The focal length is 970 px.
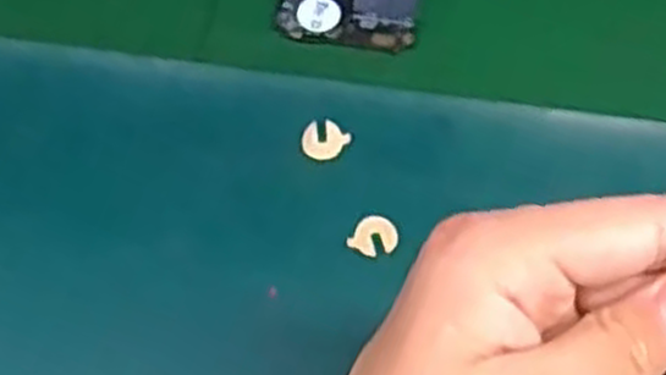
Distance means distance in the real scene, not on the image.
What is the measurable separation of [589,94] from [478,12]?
77mm

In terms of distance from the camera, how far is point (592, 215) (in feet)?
0.791

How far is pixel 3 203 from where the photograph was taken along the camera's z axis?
416 millimetres

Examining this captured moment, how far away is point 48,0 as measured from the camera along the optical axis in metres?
0.475

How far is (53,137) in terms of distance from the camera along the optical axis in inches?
16.69

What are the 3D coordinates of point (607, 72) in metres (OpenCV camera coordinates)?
(0.150, -0.062, 0.525)

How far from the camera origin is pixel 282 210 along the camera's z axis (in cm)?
41.7

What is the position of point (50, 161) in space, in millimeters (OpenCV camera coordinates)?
(-118, -10, 422)

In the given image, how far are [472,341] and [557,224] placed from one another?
37mm

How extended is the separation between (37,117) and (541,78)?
260 mm

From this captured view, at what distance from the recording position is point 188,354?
15.88 inches

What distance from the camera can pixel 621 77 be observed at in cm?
52.4

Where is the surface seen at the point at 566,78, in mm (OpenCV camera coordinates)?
(127, -59, 527)

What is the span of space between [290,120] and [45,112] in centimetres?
10.4

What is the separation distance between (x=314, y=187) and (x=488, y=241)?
189 millimetres

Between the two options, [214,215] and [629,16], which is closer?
[214,215]

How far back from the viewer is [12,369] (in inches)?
15.70

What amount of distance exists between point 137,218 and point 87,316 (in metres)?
0.046

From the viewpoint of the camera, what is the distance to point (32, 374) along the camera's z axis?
1.310 ft
